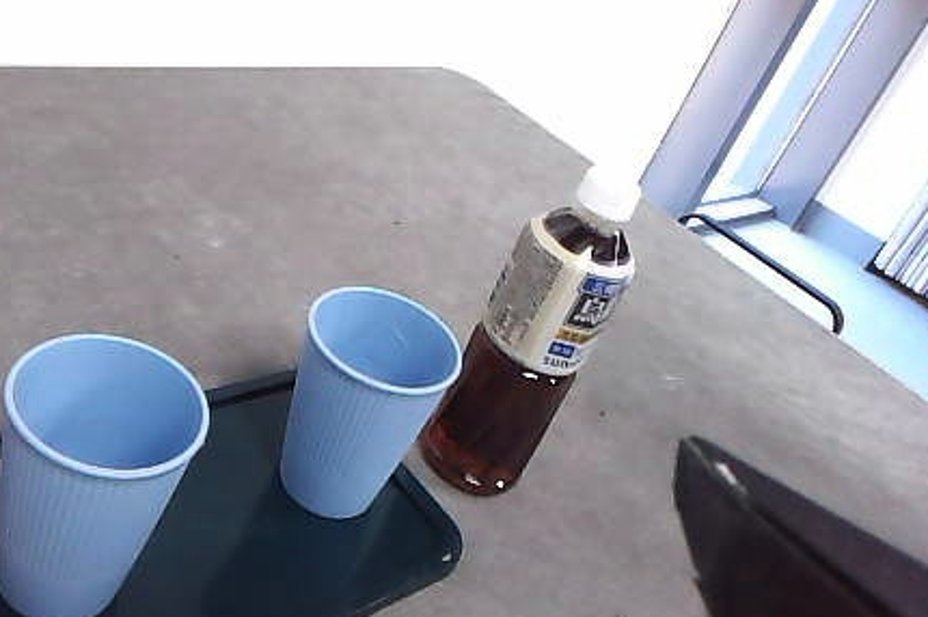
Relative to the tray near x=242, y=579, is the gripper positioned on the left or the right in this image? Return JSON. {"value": "right"}
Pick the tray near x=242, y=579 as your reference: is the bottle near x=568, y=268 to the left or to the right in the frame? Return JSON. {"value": "right"}
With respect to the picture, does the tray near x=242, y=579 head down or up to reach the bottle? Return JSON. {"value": "up"}
